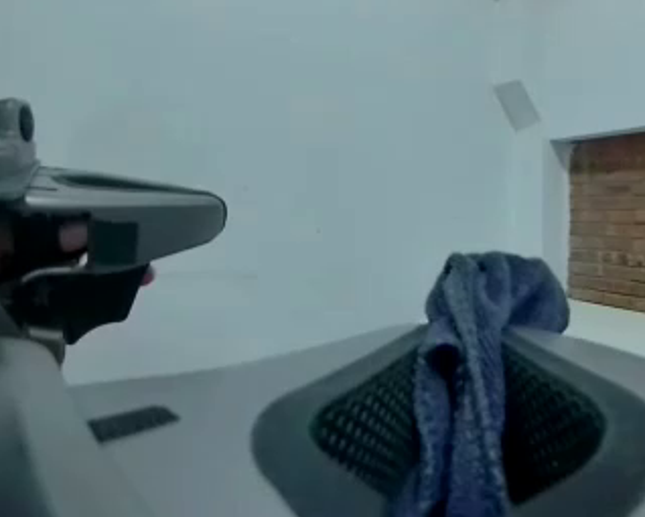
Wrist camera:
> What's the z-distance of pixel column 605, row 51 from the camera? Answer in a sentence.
The range from the camera to pixel column 605, row 51 is 62.0cm.
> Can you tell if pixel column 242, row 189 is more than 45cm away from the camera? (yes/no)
Yes.
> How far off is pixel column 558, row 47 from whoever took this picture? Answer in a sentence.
The distance between the lens and pixel column 558, row 47 is 80.2cm.
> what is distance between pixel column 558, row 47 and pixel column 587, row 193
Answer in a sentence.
A string stretched from pixel column 558, row 47 to pixel column 587, row 193 would measure 68.4cm.
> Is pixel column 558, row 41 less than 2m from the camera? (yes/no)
Yes.
